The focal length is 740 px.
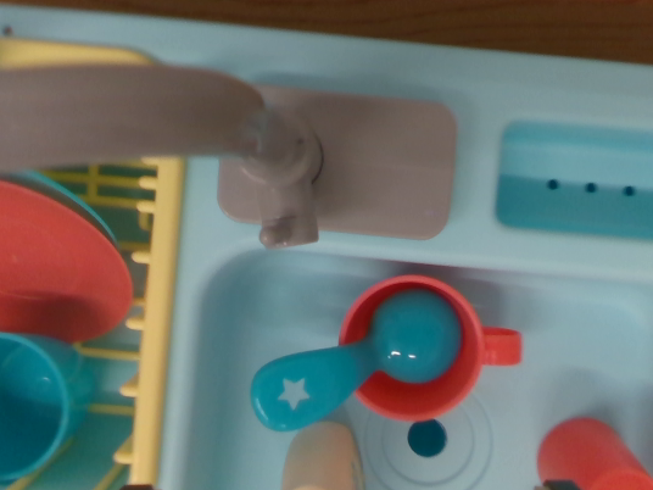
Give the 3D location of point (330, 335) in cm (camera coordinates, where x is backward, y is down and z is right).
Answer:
(-34.4, 4.2, 0.2)

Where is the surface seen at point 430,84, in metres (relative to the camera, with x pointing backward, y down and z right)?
(-0.275, -0.059, 0.039)

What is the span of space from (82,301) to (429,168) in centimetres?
16.4

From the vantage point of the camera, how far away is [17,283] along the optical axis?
32.4cm

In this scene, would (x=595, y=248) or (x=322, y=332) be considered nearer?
(x=595, y=248)

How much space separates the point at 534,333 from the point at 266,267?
0.412 feet

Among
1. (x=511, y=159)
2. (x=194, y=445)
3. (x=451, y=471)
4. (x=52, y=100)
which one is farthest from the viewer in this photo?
(x=451, y=471)

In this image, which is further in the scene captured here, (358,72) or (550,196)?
(550,196)

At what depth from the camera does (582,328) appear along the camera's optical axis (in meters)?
0.336

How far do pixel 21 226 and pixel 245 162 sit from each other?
0.129 m

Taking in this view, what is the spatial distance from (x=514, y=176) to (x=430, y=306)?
0.067m

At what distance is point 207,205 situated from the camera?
27.9 cm

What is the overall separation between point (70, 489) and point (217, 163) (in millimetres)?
143

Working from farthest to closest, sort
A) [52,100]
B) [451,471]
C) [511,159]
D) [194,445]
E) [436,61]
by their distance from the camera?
[451,471]
[511,159]
[194,445]
[436,61]
[52,100]

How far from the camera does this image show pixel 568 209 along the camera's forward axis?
1.034ft

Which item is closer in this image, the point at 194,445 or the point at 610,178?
the point at 194,445

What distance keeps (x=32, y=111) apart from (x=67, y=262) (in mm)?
202

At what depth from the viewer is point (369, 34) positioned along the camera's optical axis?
38.2 centimetres

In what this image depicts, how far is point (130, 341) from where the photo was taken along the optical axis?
1.131ft

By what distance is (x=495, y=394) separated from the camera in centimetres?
33.9

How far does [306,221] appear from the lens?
0.761ft

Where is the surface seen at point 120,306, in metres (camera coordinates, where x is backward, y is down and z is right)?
(-0.321, 0.026, -0.088)

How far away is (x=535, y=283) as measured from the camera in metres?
0.336
